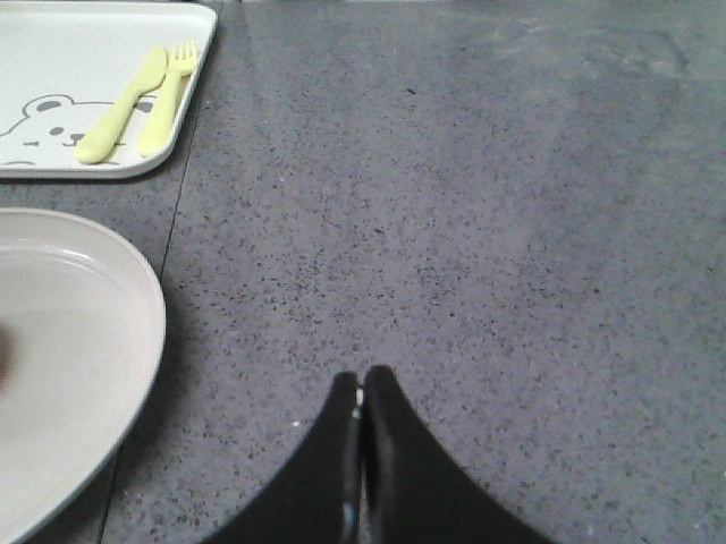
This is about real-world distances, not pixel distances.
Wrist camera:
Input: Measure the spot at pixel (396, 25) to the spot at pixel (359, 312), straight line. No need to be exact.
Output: Looks like 15 inches.
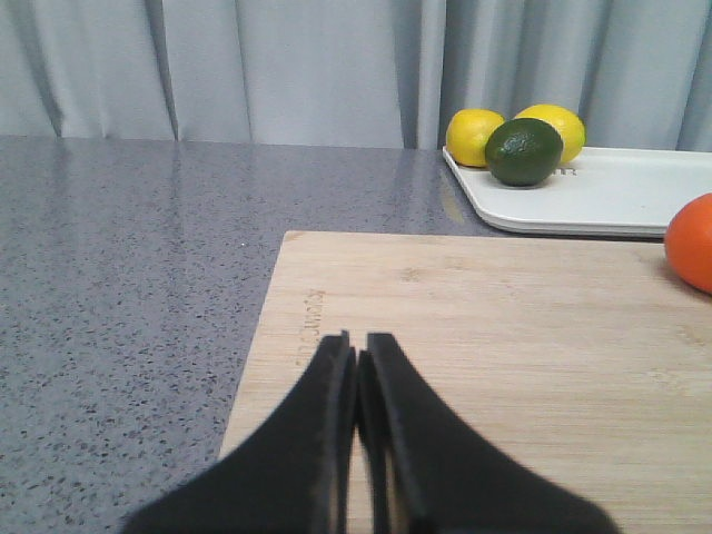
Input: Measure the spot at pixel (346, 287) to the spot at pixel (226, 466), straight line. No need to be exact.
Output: Looks like 9 inches.
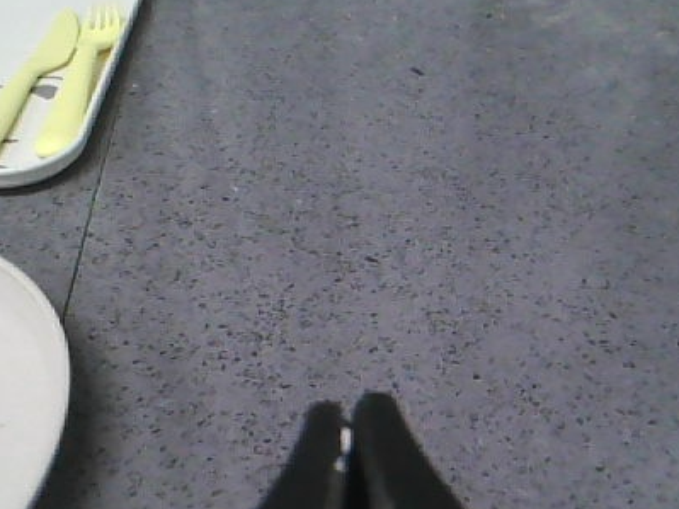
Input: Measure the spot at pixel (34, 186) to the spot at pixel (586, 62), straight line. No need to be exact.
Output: Looks like 13 inches.
